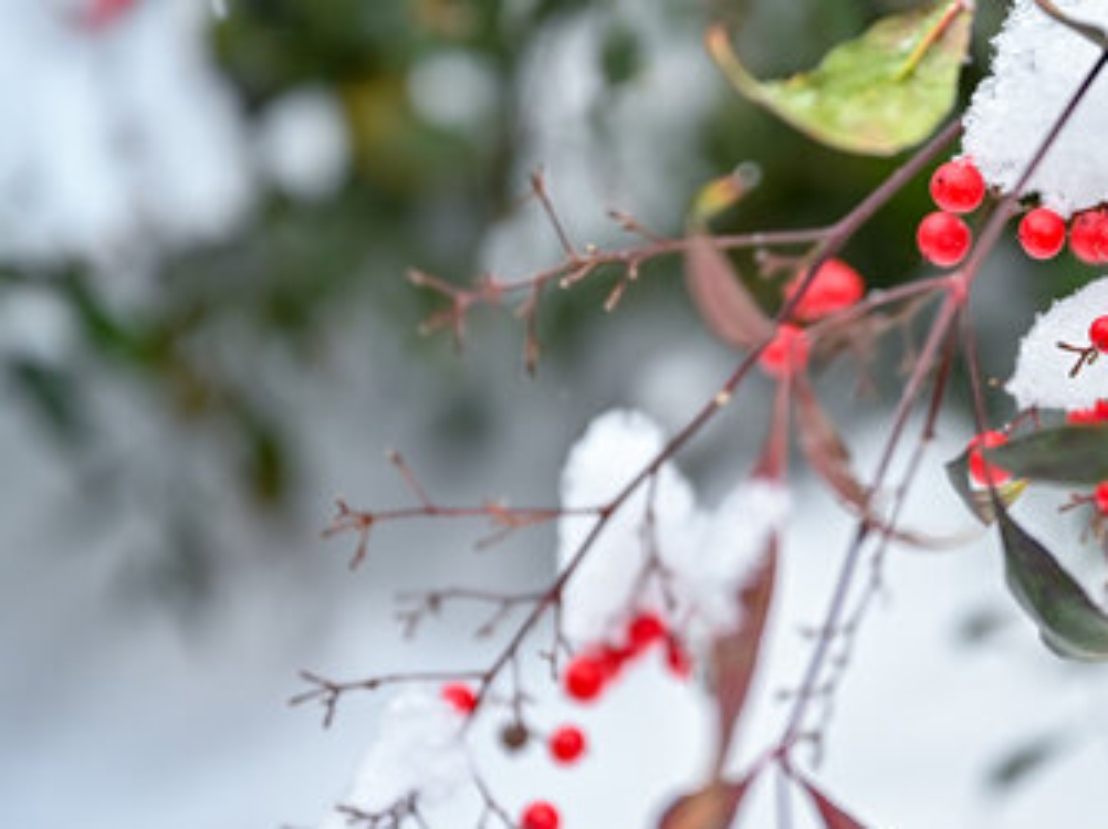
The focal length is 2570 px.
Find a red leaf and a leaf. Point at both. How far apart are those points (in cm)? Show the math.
Red leaf: at (741, 654), depth ~ 41.0 cm
Leaf: at (870, 81), depth ~ 35.0 cm
Offset across the image ~ 8.6 cm
Depth offset = 41.0 - 35.0 = 6.0 cm
Total distance = sqrt(offset across the image**2 + depth offset**2) = sqrt(8.6**2 + 6.0**2) = 10.5 cm
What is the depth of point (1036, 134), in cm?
35.8
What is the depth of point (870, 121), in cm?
34.3
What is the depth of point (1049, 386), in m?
0.378
